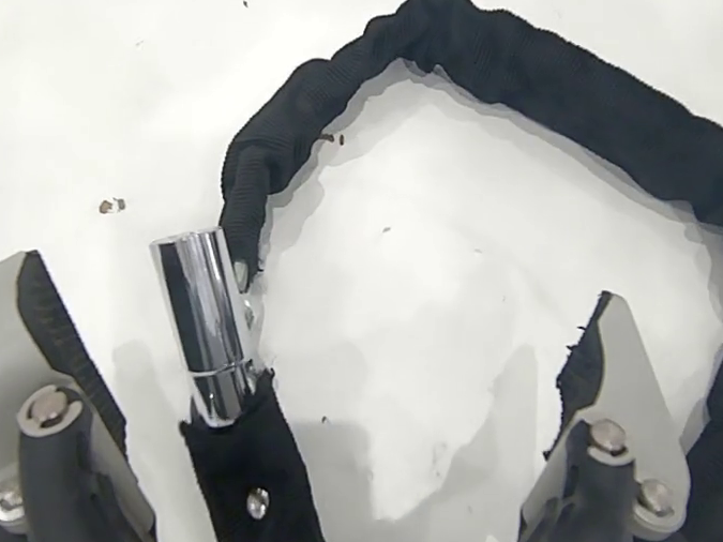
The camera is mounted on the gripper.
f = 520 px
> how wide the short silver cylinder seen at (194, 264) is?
That'd be about 1.8 centimeters.
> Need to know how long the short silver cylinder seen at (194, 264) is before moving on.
Approximately 4.8 centimeters.
